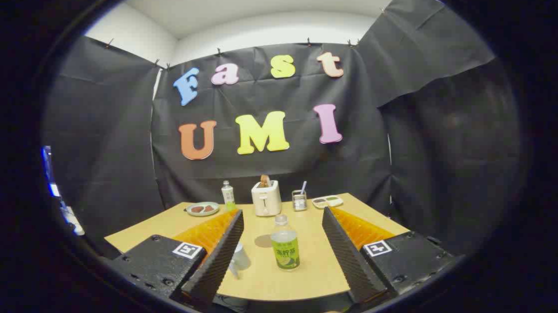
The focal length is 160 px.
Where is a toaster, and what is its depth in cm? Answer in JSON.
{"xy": [266, 198], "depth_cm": 69.1}
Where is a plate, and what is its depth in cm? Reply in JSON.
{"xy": [203, 208], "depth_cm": 75.4}
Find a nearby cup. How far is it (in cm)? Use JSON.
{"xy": [240, 259], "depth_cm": 29.1}
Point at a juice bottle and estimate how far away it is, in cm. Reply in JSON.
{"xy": [285, 248], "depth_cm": 26.9}
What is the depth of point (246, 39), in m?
1.18
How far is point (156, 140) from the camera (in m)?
0.99
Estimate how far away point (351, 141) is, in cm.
104.9
